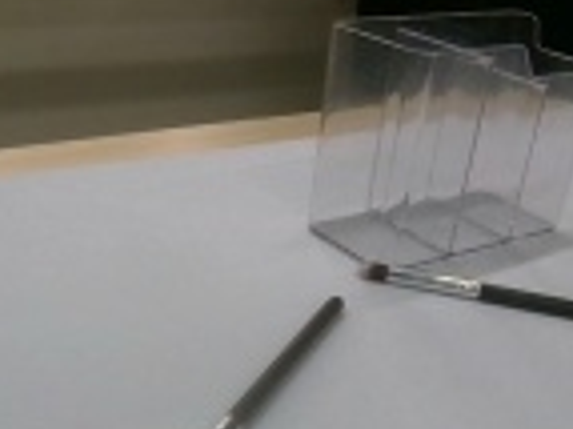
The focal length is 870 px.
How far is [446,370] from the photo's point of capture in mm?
325

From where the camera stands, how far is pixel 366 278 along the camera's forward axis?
388 millimetres

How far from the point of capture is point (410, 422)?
11.50 inches

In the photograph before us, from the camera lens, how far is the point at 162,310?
344 mm

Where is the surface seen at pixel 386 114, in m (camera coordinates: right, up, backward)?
(0.041, 0.041, -0.375)

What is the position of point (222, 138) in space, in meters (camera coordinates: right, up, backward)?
(-0.046, 0.052, -0.613)

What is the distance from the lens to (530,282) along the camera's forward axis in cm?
40.4

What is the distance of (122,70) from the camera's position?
5.555 ft

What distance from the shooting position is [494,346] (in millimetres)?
346

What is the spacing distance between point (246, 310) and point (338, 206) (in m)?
0.081

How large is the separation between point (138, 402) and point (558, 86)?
24.6 cm

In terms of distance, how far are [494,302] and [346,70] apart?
0.392 ft

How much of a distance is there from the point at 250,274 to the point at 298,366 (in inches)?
2.86

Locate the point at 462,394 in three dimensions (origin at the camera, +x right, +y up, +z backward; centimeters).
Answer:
(6.2, -6.5, -31.1)

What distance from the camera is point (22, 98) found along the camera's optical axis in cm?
158.7

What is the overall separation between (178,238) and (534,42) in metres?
0.207

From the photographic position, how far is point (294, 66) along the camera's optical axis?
1.945 meters

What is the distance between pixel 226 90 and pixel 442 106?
1.516m
